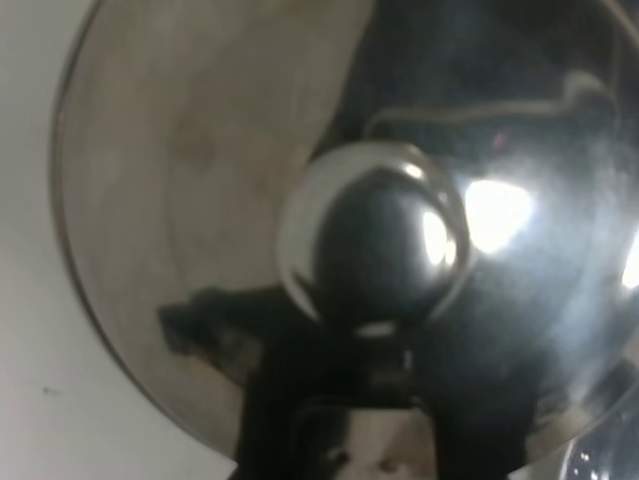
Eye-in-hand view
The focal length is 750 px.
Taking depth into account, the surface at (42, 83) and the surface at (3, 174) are 29 millimetres apart.
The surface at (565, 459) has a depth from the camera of 193 millimetres.
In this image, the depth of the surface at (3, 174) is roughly 220 millimetres.
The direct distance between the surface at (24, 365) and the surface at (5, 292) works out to 22 millimetres.
